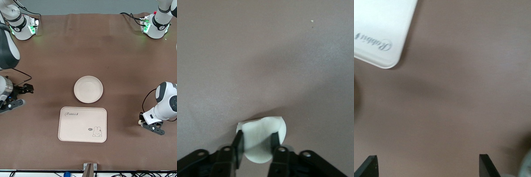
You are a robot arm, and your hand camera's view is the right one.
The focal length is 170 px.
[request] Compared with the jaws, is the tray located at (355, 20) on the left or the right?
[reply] left
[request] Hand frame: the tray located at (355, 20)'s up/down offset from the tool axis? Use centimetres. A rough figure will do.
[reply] up: 20 centimetres
